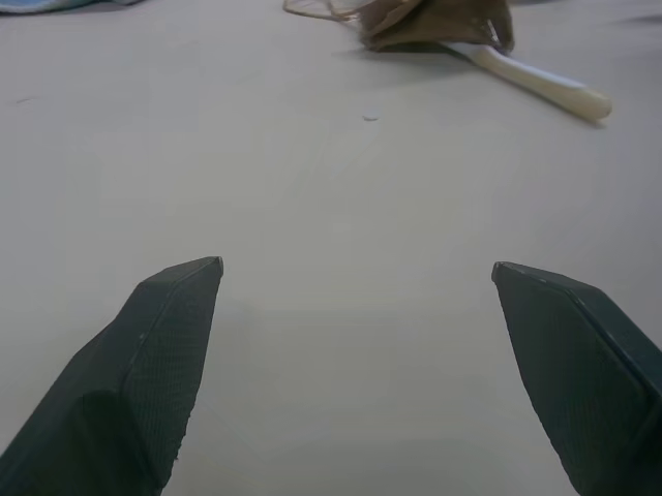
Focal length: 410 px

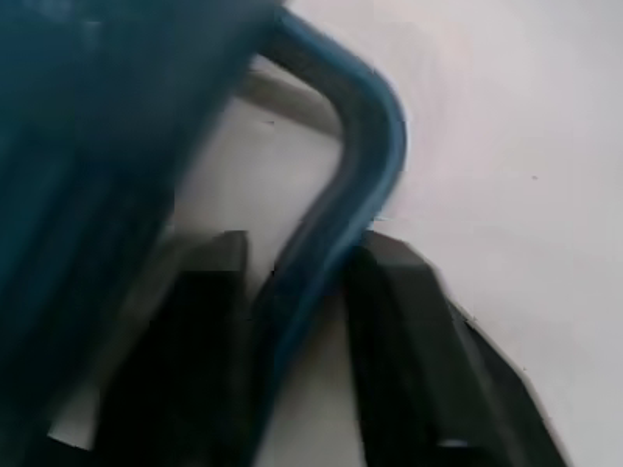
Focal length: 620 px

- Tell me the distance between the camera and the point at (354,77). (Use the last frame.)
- 8.5 cm.
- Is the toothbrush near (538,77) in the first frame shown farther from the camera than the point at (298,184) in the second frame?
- Yep.
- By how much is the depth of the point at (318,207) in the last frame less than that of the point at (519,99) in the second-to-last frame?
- 18.6 cm.
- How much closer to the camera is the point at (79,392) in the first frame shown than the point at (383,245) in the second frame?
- 2.9 cm.
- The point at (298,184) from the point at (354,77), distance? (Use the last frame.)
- 2.3 cm.
